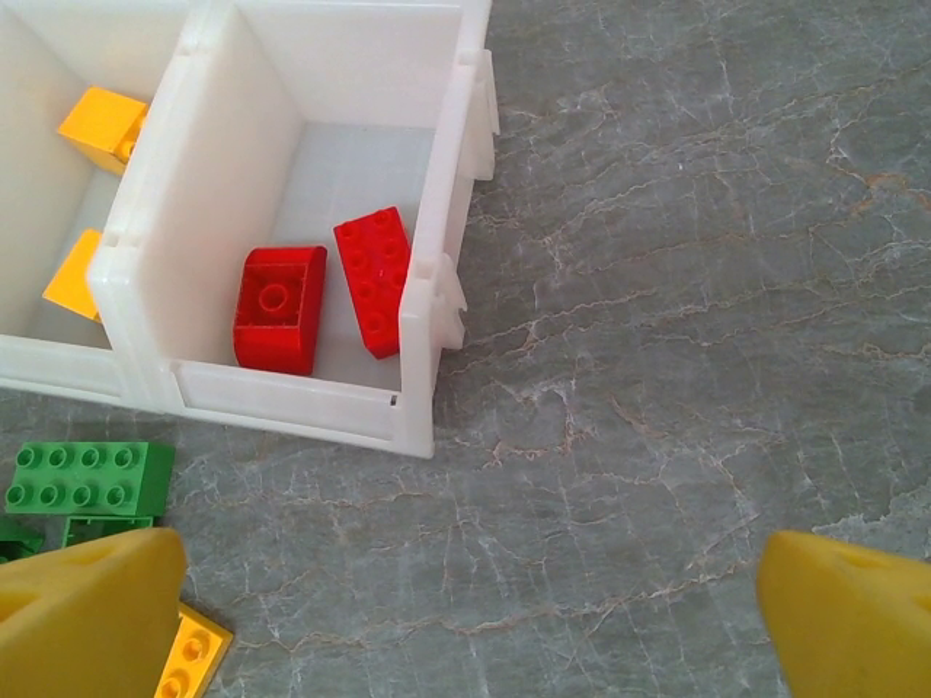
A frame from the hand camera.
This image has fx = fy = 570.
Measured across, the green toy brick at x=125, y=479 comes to 3.0 cm.
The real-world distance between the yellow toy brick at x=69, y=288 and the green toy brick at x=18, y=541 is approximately 11.4 cm.
